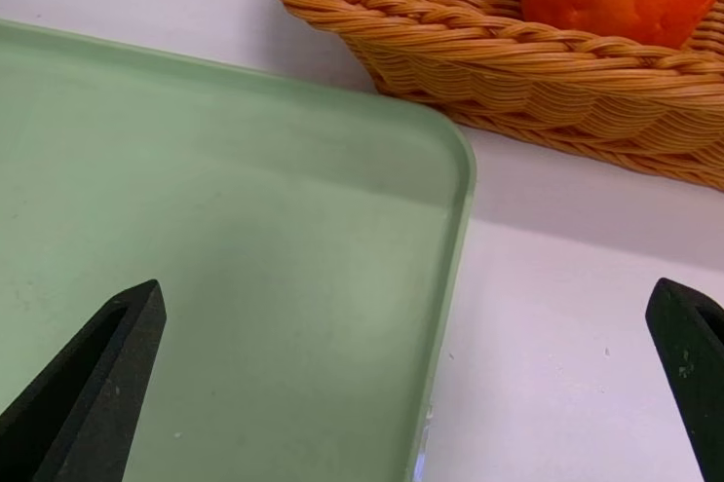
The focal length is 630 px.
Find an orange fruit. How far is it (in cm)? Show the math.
Position in the image: (649, 8)
Edges: (523, 10), (708, 10)
Size in pixels = 708 - 523 = 185 px
True size ~ 6.7 cm
Distance from the camera = focal length * true size / size in pixels = 630 * 6.7 / 185 = 22.8 cm
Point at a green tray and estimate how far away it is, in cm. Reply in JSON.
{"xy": [116, 166], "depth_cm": 27.9}
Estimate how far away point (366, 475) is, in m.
0.235
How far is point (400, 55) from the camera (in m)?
0.233
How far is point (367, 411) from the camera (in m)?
0.243
